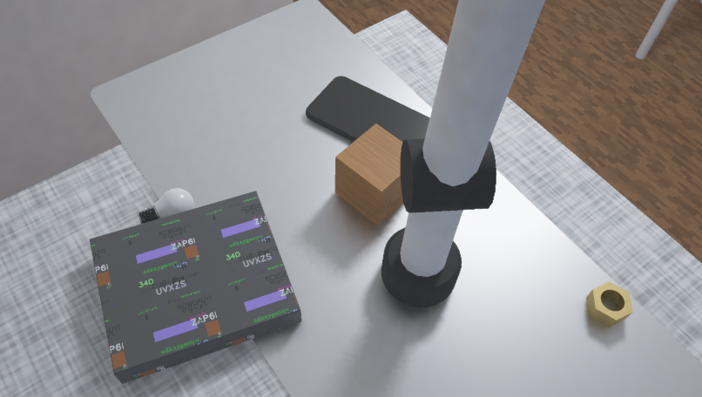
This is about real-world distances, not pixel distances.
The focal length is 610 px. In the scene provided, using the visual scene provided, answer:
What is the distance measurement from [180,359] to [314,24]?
435mm

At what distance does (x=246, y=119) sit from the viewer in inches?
25.90

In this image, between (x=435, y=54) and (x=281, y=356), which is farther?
(x=435, y=54)

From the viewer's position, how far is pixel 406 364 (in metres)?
0.512

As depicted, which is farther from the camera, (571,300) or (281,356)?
(571,300)

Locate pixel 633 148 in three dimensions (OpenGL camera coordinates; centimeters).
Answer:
(74.0, 13.1, -160.9)

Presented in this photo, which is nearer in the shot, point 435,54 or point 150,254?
point 150,254

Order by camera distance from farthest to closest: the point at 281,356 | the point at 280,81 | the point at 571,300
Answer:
the point at 280,81 > the point at 571,300 > the point at 281,356

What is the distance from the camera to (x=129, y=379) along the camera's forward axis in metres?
0.491

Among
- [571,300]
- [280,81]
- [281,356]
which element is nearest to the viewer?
[281,356]

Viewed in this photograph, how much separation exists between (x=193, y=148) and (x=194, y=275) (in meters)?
0.163

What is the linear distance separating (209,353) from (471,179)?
26.3cm

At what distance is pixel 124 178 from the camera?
0.610 metres

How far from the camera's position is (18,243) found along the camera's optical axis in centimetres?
56.4

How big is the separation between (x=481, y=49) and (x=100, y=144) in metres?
0.849

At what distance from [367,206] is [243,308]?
15.2cm

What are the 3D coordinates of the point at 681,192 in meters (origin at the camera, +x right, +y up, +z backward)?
(0.824, 0.014, -1.533)

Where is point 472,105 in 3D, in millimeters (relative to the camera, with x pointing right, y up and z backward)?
(67, 51, -339)

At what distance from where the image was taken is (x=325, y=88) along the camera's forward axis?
677 millimetres

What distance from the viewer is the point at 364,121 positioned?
0.652m

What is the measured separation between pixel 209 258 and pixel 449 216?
0.218 meters

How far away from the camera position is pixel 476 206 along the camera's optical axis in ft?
1.396

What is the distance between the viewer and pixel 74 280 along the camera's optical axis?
0.545 metres
